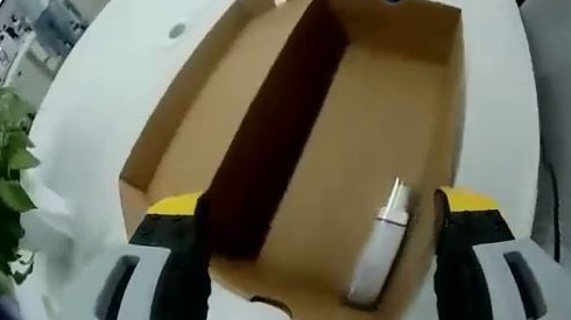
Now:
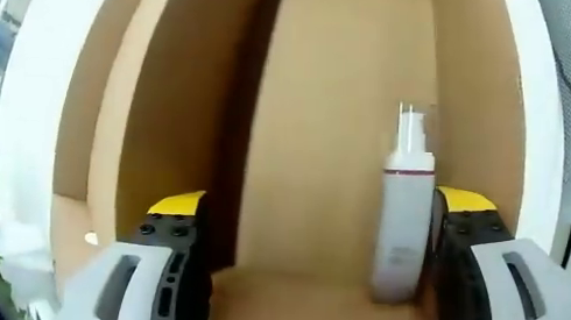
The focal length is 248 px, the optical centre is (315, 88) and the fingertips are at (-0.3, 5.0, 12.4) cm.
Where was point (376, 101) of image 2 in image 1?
[380, 174]
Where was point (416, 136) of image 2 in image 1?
[401, 200]
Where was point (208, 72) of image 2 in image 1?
[274, 132]
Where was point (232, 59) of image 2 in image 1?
[290, 124]
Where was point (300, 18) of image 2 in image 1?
[342, 104]
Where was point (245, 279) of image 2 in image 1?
[259, 271]
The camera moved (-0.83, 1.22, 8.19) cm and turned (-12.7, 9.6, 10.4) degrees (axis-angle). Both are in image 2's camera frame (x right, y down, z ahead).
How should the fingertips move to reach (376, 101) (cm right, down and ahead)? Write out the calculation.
Same point in image 1: (380, 174)
Lens distortion: too large to triangulate
Estimated depth ≈ 16.3 cm
Right of the camera = (x - centre x) · depth / focal length = (376 - 315) · 16.3 / 248 = 4.0 cm
Down from the camera = (y - centre y) · depth / focal length = (101 - 88) · 16.3 / 248 = 0.9 cm
From the fingertips = (right, down, depth) - fingertips = (4.0, 0.9, 16.3) - (-0.3, 5.0, 12.4) = (4.3, -4.1, 3.9) cm
Between the fingers? no
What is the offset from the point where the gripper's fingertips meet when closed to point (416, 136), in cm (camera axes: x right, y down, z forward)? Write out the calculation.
Same point in image 1: (401, 200)
Lens distortion: too large to triangulate
Estimated depth ≈ 13.3 cm
Right of the camera ≈ 5.8 cm
Down from the camera ≈ 2.8 cm
From the fingertips = (right, down, depth) - fingertips = (5.8, 2.8, 13.3) - (-0.3, 5.0, 12.4) = (6.1, -2.2, 0.9) cm
Between the fingers? no
